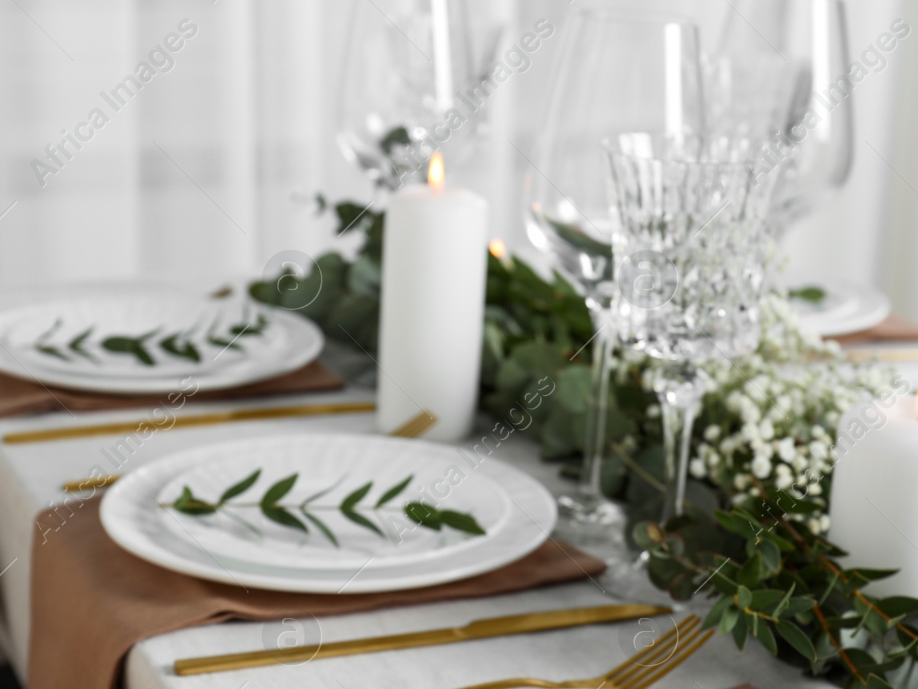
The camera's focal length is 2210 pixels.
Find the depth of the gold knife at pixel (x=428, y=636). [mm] 1038 mm
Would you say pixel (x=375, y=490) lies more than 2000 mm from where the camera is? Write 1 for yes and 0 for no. 0
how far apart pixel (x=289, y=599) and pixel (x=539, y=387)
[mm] 324 mm
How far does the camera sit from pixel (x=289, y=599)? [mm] 1064 mm
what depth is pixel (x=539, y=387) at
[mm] 1340 mm
